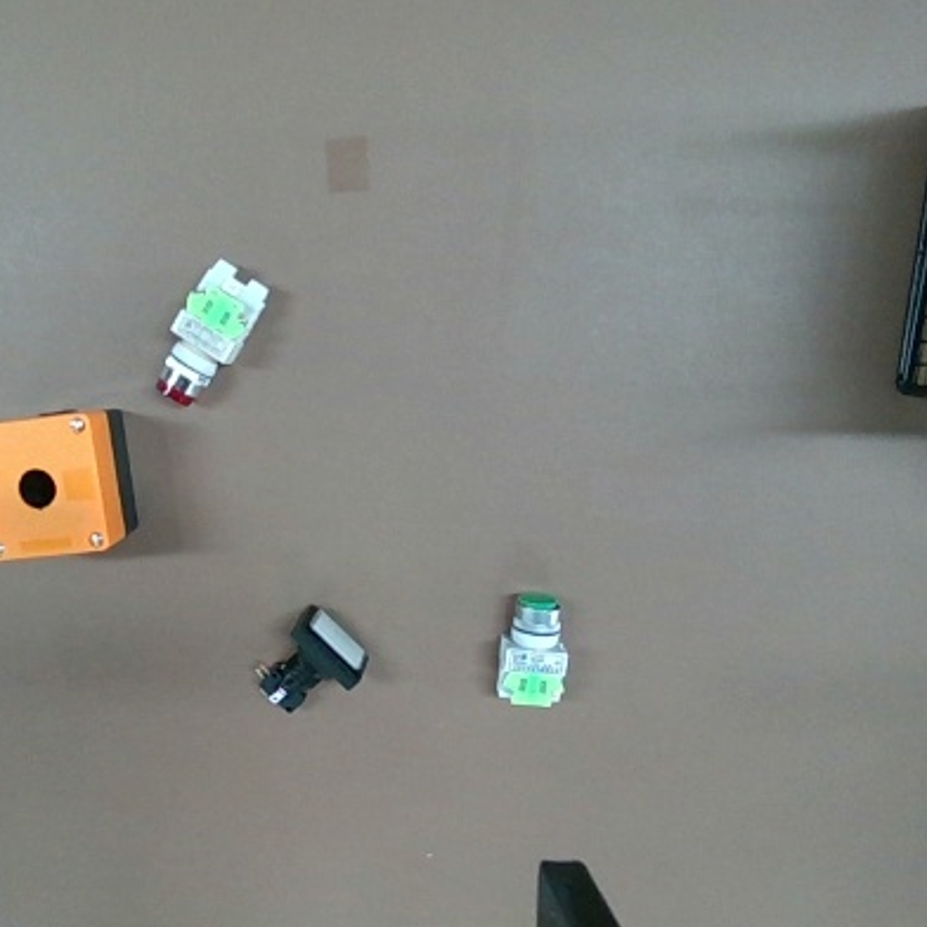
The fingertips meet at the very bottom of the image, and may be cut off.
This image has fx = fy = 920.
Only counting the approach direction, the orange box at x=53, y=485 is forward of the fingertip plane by 351 millimetres.
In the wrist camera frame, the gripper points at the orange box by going up.
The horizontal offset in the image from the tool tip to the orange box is 145 millimetres to the left.
